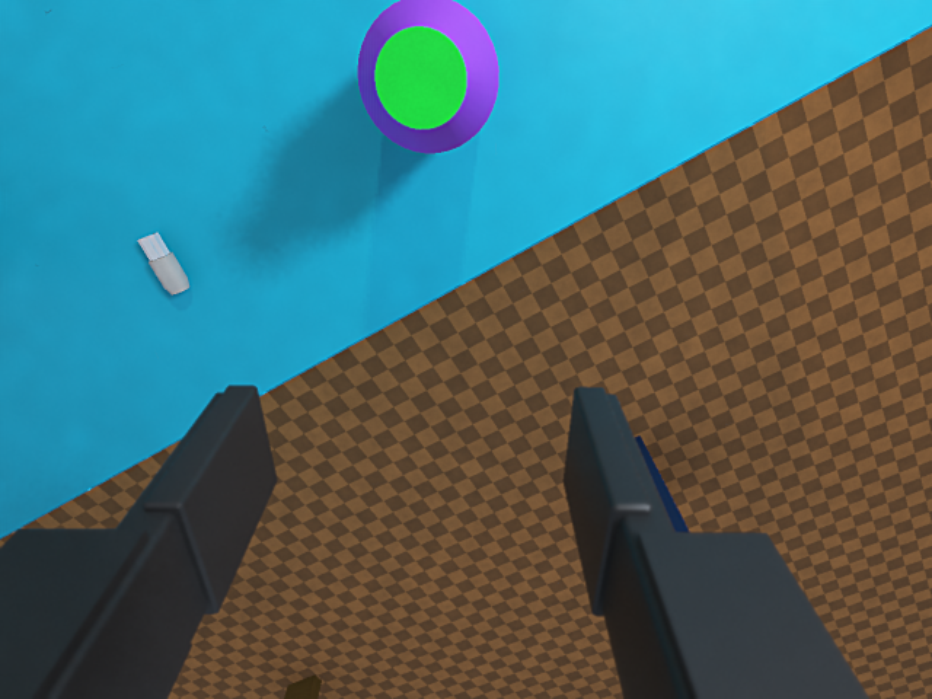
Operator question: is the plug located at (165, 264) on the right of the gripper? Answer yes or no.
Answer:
no
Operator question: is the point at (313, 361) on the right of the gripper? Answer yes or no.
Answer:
no
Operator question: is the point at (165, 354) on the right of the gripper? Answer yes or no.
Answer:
no
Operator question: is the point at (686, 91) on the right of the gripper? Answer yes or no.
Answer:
yes
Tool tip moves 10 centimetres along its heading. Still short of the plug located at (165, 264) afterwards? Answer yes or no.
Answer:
yes
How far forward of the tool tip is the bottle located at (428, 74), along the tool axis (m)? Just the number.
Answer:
0.107
